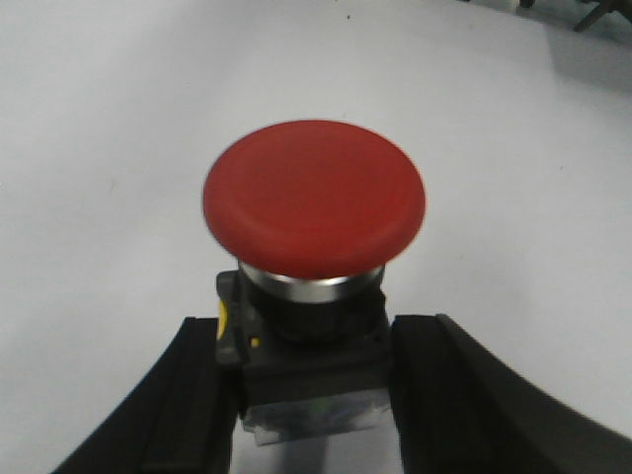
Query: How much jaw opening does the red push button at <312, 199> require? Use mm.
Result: 38
